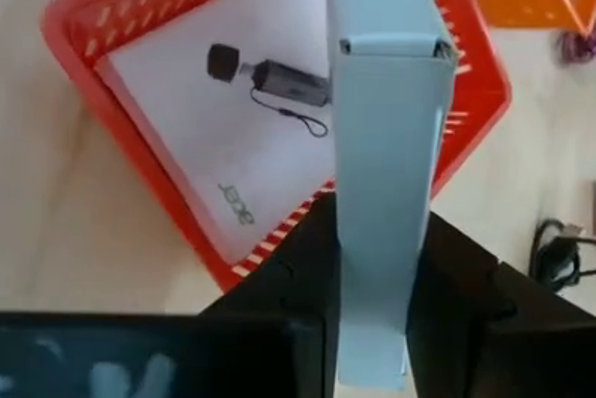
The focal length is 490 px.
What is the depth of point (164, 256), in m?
0.171
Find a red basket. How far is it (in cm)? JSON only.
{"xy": [153, 6], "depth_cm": 13.7}
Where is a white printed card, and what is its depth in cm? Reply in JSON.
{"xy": [222, 120], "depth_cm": 15.6}
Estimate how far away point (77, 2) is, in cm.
11.4
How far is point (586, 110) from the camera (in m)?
0.379
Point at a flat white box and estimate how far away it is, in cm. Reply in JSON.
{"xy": [383, 164], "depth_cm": 7.0}
